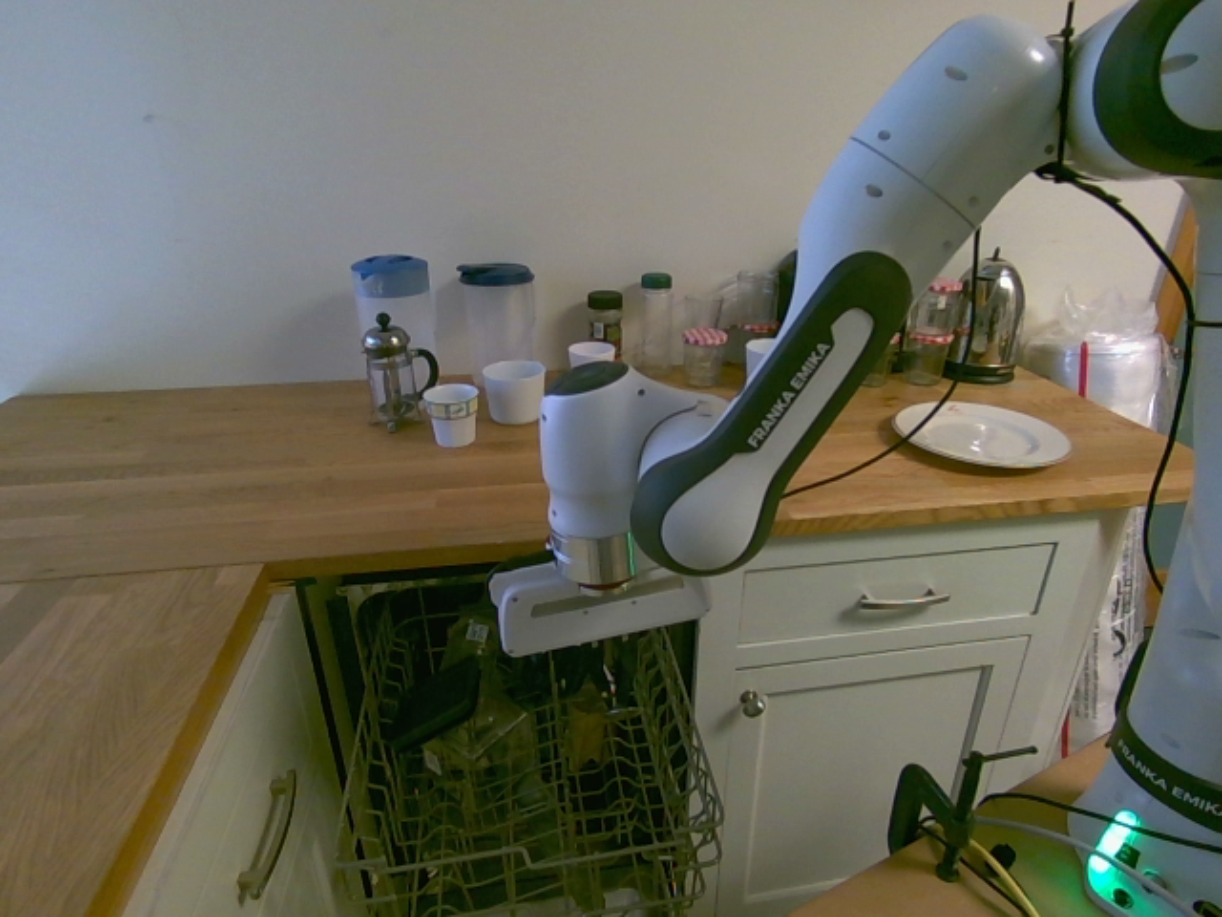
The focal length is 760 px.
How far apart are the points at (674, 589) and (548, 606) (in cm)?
11.7
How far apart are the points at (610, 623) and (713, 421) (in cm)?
22.5
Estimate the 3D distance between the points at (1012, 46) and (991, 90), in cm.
2.8
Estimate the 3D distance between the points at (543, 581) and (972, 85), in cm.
48.4
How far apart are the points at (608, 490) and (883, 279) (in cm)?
25.9
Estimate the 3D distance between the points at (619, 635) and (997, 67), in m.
0.531
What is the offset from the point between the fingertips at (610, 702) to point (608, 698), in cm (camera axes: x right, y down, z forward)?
-0.2, -0.9, -1.7
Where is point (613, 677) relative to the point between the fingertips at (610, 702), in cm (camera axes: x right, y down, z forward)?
0.4, -3.3, -2.7
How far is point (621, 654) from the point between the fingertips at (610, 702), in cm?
6.9
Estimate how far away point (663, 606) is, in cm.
70.8
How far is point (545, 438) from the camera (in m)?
0.614
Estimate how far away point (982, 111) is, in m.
0.465
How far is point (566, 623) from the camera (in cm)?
69.1
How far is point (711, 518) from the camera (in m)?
0.521
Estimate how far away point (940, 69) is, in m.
0.475
